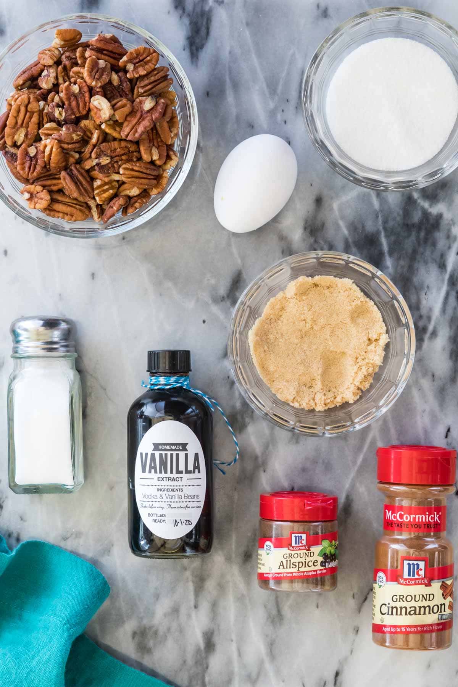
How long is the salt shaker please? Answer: 9.8 cm
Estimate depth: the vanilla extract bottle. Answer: 50.6 cm
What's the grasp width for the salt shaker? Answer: 4.0 cm
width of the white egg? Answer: 4.0 cm
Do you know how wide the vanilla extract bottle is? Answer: 4.4 cm
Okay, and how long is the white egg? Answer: 5.7 cm
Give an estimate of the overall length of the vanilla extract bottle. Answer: 11.1 cm
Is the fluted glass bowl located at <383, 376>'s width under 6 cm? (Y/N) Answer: N
